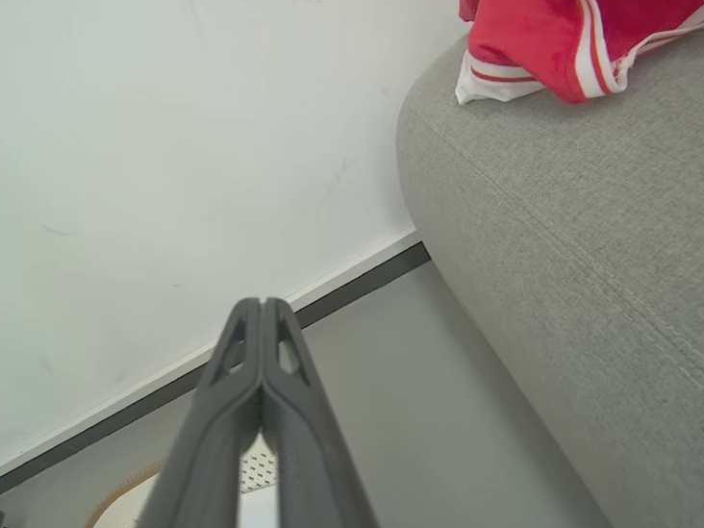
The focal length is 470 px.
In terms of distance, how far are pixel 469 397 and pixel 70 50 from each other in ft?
2.011

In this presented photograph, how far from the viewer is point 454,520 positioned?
50.2 centimetres

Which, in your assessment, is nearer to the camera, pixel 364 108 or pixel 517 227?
pixel 517 227

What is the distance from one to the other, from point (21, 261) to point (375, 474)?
22.06 inches

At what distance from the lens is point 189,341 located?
76.3 cm

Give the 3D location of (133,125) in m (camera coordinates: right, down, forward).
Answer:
(-0.267, -0.171, 0.548)

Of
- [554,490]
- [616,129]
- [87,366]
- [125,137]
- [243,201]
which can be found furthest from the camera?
[87,366]

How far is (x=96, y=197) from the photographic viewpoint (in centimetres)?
58.3

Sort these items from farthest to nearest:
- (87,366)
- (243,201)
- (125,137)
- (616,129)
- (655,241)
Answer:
(87,366) > (243,201) > (125,137) > (616,129) > (655,241)

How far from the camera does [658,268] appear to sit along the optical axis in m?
0.228

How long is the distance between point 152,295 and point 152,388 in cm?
20.0

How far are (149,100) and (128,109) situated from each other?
0.028 metres

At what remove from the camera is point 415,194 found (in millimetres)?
451

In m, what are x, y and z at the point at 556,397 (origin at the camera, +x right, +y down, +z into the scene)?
(0.120, 0.080, 0.301)

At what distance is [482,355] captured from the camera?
0.625 meters

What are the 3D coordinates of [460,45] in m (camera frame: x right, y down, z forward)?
(0.095, -0.197, 0.454)

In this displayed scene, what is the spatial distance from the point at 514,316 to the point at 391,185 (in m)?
0.406

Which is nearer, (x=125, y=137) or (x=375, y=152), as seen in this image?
(x=125, y=137)

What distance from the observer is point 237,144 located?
1.961 feet

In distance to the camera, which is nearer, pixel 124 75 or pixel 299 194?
pixel 124 75

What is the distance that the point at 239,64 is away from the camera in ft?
1.793

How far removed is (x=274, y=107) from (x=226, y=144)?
0.077 metres

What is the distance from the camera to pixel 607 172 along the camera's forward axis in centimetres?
26.6
